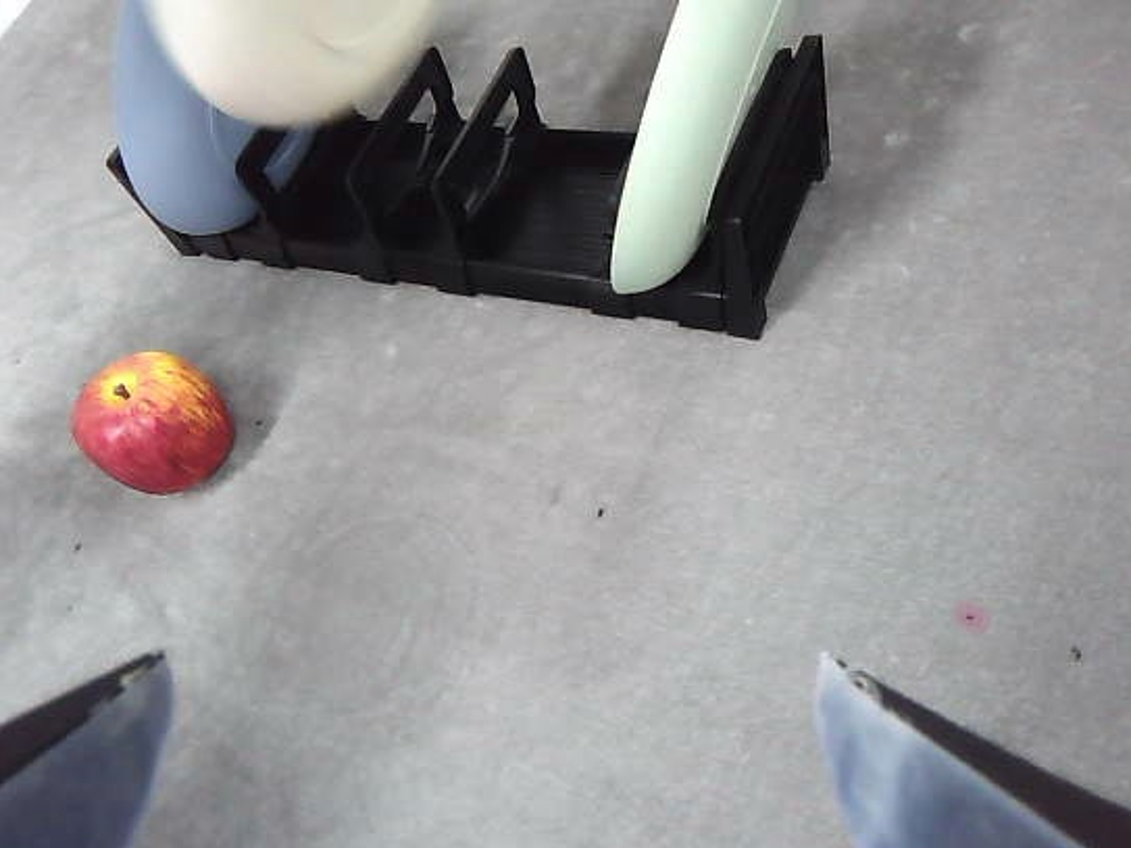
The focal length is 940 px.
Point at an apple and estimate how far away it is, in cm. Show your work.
Pixel: (151, 421)
Edges: (101, 371), (208, 477)
Apparent size = sqrt((208 - 101)^2 + (477 - 371)^2) = 151 px
Actual size ≈ 7.6 cm
Depth = focal length * actual size / apparent size = 940 * 7.6 / 151 = 47.3 cm
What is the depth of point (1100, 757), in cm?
32.9
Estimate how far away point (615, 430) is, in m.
0.456
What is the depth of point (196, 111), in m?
0.482
